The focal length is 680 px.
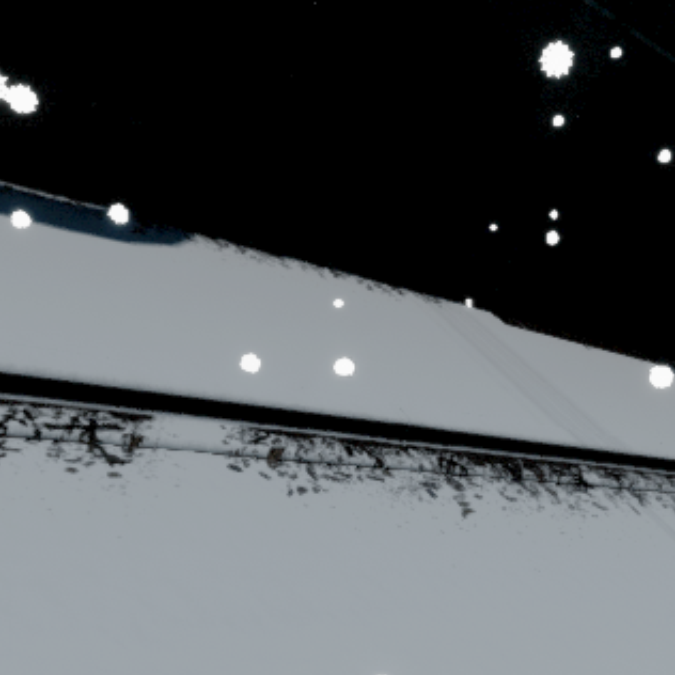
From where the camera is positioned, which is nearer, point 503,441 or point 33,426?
point 33,426

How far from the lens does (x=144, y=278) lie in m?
7.33

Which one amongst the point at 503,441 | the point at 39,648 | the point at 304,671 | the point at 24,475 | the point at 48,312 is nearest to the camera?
the point at 39,648

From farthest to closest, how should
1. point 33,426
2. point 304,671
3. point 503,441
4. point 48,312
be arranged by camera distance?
point 503,441, point 48,312, point 33,426, point 304,671

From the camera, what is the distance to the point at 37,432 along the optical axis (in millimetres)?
4745

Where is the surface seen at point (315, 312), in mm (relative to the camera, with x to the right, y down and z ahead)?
(-206, -255, 8277)

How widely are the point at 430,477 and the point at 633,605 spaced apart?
6.65ft

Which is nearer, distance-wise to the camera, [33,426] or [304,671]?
[304,671]

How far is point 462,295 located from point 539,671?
7914mm

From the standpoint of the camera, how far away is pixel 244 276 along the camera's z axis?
8569 millimetres

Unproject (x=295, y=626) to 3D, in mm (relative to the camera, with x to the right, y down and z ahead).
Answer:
(-217, 1673, 3897)

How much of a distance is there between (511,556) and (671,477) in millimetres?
3967

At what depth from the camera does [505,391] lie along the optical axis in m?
8.13

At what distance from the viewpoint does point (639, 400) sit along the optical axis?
33.2 feet

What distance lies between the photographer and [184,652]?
3.53 meters

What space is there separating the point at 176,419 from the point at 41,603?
6.55 feet

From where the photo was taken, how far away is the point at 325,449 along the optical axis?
5.76 meters

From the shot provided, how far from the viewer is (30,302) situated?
594cm

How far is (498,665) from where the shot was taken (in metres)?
4.11

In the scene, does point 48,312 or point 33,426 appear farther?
point 48,312

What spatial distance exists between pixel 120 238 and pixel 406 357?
3.49 meters

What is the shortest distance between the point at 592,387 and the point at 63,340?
24.0 ft

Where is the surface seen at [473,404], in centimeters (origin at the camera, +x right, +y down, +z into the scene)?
(153, 77, 736)
